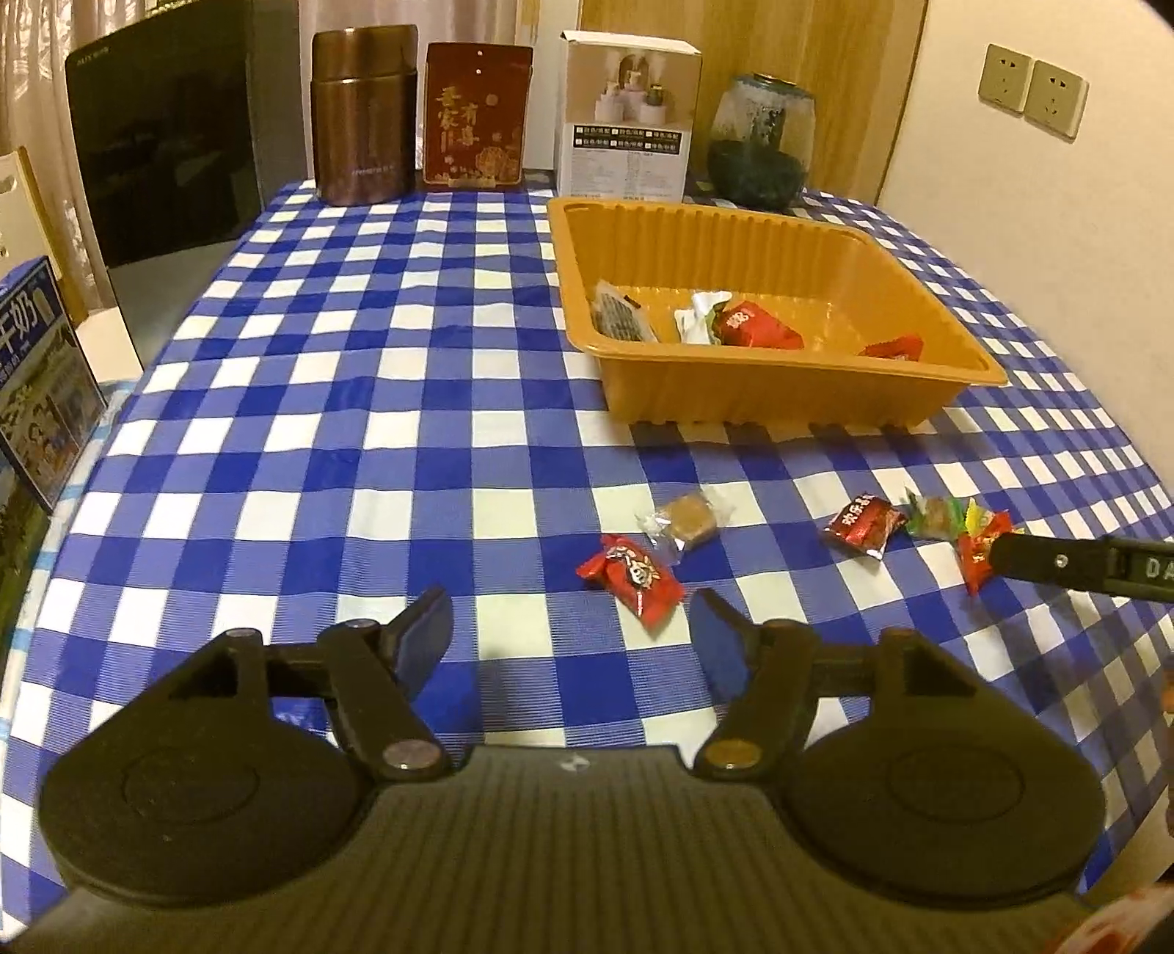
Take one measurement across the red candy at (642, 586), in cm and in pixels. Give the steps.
True span: about 3.7 cm
Opposite edges: (599, 553), (672, 610)
Span in pixels = sqrt((672 - 599)^2 + (610 - 553)^2) = 93 px
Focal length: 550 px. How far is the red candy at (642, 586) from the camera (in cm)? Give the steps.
Depth = focal length * true span / span in pixels = 550 * 3.7 / 93 = 21.9 cm
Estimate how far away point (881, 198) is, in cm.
70.7
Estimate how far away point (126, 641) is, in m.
0.164
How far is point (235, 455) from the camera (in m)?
0.244
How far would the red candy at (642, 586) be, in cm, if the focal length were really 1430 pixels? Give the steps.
Depth = focal length * true span / span in pixels = 1430 * 3.7 / 93 = 56.9 cm
